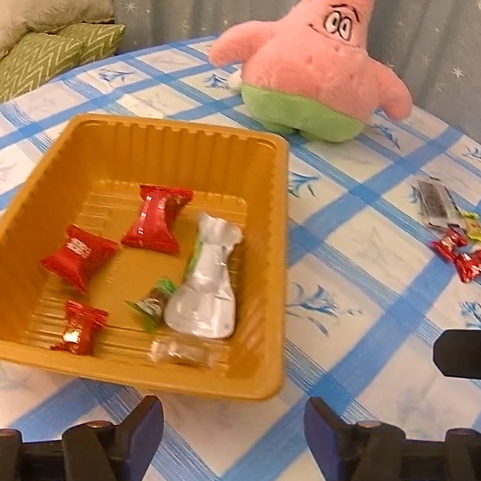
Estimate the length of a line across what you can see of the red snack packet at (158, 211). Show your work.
Real size ≈ 5.5 cm
Opposite edges: (149, 249), (164, 188)
Apparent size = sqrt((164 - 149)^2 + (249 - 188)^2) = 63 px
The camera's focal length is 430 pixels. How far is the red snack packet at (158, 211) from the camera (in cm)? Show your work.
Depth = focal length * real size / apparent size = 430 * 5.5 / 63 = 37.5 cm
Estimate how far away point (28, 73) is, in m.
0.846
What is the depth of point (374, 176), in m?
0.474
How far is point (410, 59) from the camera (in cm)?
67.1
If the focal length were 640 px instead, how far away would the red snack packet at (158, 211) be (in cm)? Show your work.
Depth = focal length * real size / apparent size = 640 * 5.5 / 63 = 55.9 cm
